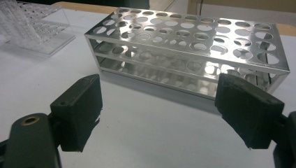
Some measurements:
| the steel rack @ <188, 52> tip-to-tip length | 241 mm. |
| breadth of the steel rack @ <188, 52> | 115 mm. |
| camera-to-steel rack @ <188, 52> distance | 169 mm. |
